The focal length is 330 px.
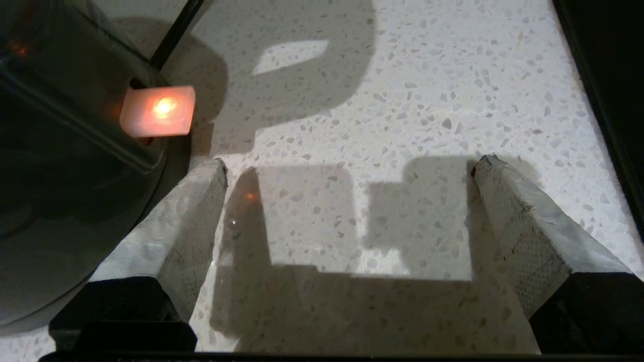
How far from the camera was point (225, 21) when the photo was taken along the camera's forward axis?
0.592ft

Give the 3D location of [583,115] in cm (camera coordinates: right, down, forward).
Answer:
(10.4, -2.7, 12.9)

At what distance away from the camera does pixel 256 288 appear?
0.403ft

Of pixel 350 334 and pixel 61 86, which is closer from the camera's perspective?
pixel 61 86

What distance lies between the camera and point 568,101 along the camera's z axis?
131 millimetres

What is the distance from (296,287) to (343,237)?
0.083 feet

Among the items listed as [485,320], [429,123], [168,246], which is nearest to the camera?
[168,246]

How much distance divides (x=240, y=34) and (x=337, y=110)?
75 mm

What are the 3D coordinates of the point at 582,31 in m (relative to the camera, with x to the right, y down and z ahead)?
(0.112, -0.065, 0.139)

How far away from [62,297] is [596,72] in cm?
22.5

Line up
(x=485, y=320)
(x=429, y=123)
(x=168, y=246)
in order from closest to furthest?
1. (x=168, y=246)
2. (x=485, y=320)
3. (x=429, y=123)

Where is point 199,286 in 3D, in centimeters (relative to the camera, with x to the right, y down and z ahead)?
(-3.6, 3.0, 9.5)

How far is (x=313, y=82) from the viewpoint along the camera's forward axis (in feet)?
0.506

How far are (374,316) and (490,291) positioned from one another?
0.131ft

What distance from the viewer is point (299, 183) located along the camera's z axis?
136 millimetres

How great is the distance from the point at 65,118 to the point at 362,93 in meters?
0.109

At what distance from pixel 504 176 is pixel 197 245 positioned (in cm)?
9.5

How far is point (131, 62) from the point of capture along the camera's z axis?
0.119 metres

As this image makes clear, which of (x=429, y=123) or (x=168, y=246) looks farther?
(x=429, y=123)

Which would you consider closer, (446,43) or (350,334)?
(350,334)

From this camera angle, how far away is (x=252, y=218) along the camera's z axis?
133mm

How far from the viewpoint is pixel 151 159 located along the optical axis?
123 millimetres

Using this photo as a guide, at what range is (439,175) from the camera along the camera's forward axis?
5.03 inches
